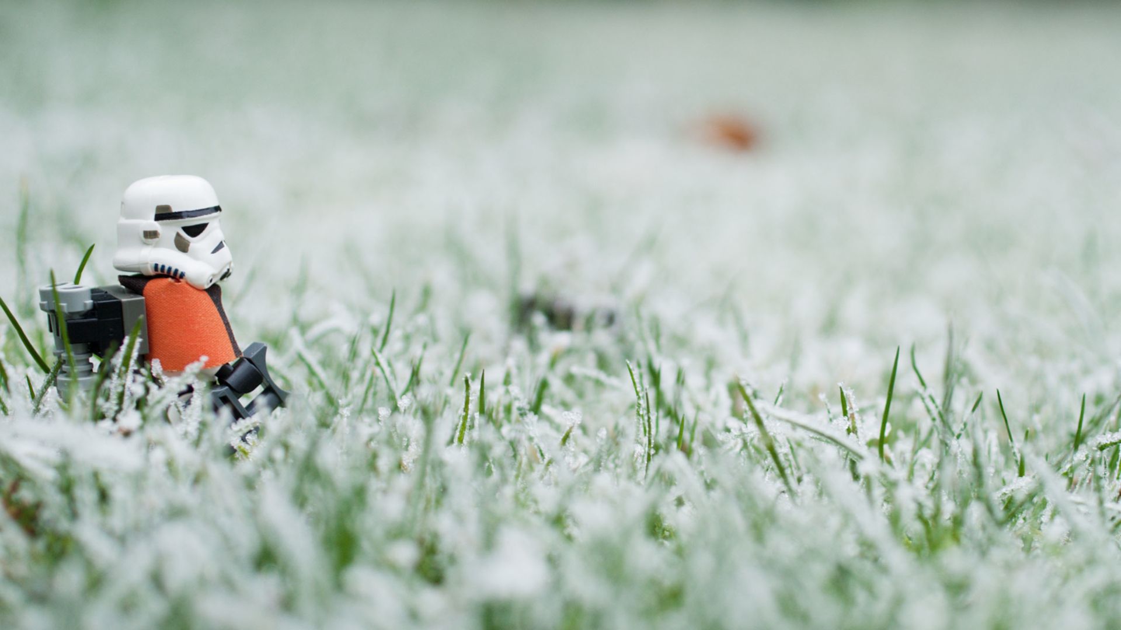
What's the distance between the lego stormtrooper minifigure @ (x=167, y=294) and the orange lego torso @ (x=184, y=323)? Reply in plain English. Going straight from the lego stormtrooper minifigure @ (x=167, y=294) to the orange lego torso @ (x=184, y=323) covers 0.4cm.
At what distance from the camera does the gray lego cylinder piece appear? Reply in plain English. The estimated depth of the gray lego cylinder piece from the camera is 12.9cm.
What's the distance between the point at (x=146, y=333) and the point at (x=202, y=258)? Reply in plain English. The point at (x=202, y=258) lies at a distance from the point at (x=146, y=333) of about 1.1cm.
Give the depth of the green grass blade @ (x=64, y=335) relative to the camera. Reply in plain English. The green grass blade @ (x=64, y=335) lies at roughly 12.8cm from the camera.
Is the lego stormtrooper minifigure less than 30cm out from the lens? yes
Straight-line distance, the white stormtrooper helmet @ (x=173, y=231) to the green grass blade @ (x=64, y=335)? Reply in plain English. The distance separating the white stormtrooper helmet @ (x=173, y=231) and the green grass blade @ (x=64, y=335) is roughly 1.6cm.
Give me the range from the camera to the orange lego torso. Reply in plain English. The orange lego torso sits 13.2cm from the camera.
